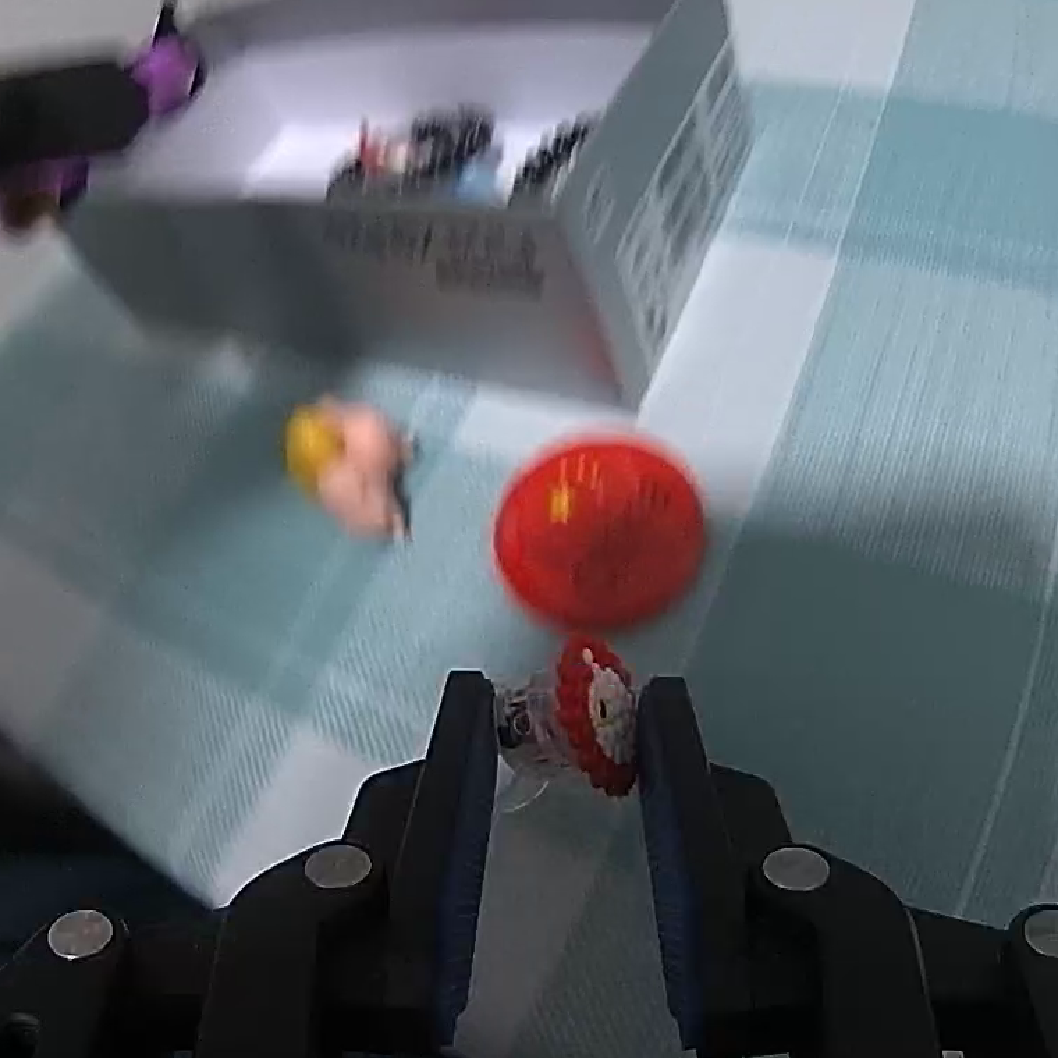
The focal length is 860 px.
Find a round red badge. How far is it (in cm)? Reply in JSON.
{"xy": [597, 529], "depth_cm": 16.7}
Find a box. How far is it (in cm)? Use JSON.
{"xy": [210, 229], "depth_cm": 18.3}
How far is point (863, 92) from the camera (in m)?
0.222
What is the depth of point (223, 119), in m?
0.266
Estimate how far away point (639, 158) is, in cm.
15.8
